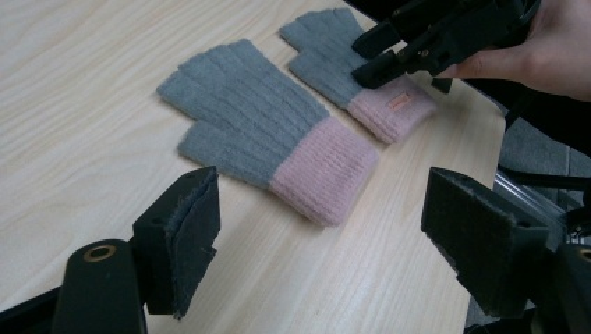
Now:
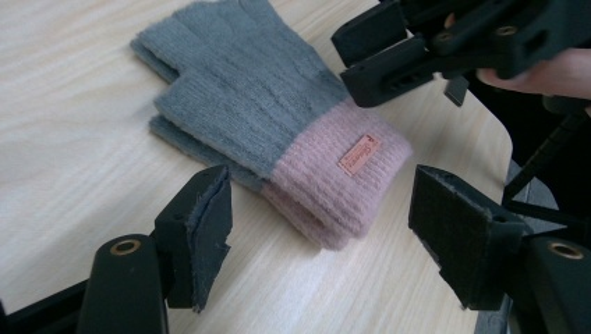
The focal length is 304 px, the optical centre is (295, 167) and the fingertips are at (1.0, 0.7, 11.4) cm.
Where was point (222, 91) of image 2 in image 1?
[221, 126]
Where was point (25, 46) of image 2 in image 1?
[87, 106]
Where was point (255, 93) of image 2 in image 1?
[248, 125]
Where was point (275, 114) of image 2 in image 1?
[265, 141]
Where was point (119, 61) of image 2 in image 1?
[151, 106]
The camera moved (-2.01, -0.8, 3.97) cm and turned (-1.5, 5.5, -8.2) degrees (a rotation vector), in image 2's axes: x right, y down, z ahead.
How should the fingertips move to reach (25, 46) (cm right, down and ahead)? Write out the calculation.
In image 1: (87, 106)
Lens distortion: small, but there's too little parallax to triangulate reliably
Estimated depth ≈ 14.3 cm
Right of the camera = (x - centre x) · depth / focal length = (25 - 295) · 14.3 / 304 = -12.7 cm
Down from the camera = (y - centre y) · depth / focal length = (46 - 167) · 14.3 / 304 = -5.7 cm
Offset = (right, down, depth) - fingertips = (-12.7, -5.7, 14.3) - (1.0, 0.7, 11.4) = (-13.7, -6.4, 2.9) cm
Between the fingers? no
